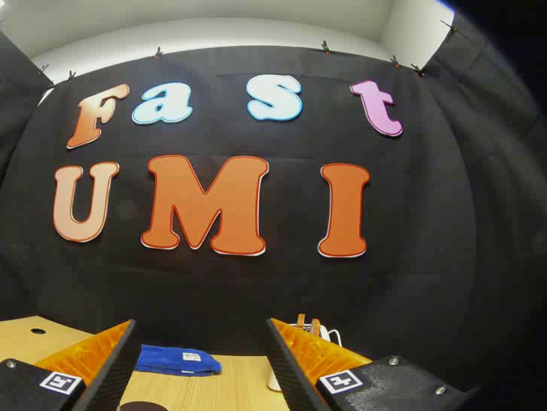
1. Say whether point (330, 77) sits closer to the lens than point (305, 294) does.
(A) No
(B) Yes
A
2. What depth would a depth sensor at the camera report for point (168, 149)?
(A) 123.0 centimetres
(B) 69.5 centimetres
B
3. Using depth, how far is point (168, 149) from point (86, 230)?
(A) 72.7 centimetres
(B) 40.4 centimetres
B
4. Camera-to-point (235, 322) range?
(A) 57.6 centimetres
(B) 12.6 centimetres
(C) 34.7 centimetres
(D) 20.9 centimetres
A
